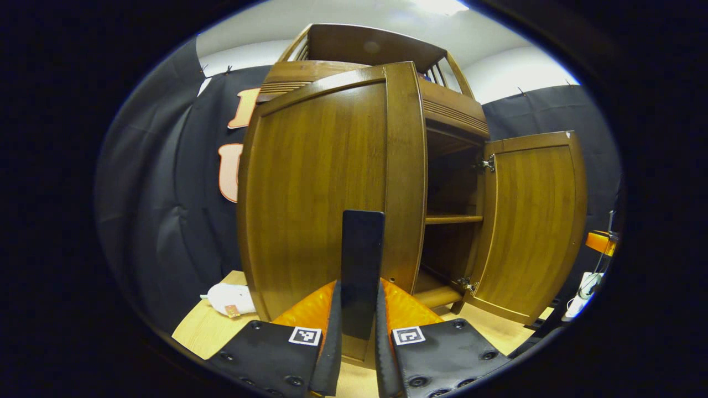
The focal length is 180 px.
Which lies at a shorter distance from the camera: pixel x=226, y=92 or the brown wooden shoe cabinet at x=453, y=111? The brown wooden shoe cabinet at x=453, y=111.
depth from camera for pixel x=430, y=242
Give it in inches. 24.1 in.
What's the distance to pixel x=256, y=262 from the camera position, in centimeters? 23.4 cm.
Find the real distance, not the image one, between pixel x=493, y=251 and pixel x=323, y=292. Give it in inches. 17.1 in.
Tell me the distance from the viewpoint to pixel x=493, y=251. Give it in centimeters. 32.5 cm.
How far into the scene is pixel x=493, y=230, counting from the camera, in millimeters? 336 mm.
